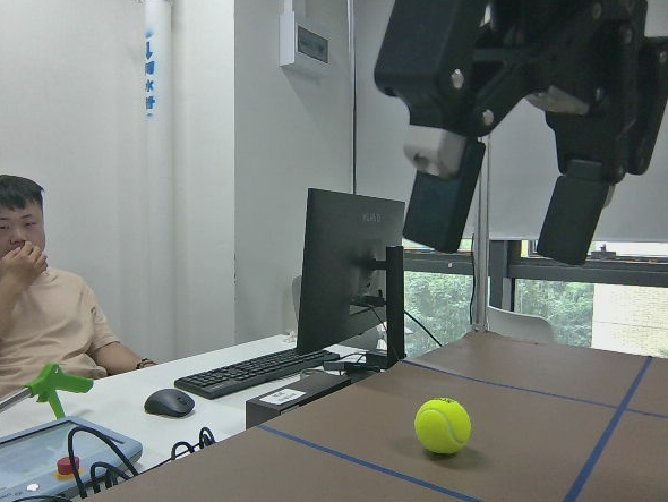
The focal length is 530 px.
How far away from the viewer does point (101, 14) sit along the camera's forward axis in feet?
8.296

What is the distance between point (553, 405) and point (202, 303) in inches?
75.78

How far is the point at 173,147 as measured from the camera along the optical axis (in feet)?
8.412

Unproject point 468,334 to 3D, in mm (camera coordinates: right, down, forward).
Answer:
(337, 211, 1314)

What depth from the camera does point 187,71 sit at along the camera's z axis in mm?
2506

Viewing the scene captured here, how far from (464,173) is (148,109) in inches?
102.65

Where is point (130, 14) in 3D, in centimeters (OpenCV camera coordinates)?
(-100.7, -117.3, 263.2)

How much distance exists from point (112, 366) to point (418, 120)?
1.726 metres

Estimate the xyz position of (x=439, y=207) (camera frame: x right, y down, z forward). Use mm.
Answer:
(40, -16, 197)

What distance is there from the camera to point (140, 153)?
2582 millimetres

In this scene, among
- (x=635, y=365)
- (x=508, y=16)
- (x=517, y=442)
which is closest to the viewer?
(x=508, y=16)

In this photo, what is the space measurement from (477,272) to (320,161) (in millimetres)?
1672

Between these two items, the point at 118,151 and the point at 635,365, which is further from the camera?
the point at 118,151

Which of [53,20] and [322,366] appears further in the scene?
[53,20]

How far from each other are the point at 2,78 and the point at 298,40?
133.0cm

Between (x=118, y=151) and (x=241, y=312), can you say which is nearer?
(x=241, y=312)

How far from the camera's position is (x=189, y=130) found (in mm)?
2505

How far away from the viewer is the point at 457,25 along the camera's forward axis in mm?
170

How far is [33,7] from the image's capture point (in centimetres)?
229.0

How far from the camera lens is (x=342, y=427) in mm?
729

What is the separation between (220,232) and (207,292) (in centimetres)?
29.1

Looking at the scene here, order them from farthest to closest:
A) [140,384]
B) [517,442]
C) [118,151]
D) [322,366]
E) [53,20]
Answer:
[118,151] > [53,20] > [322,366] > [140,384] > [517,442]

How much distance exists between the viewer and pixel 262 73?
8.237 ft
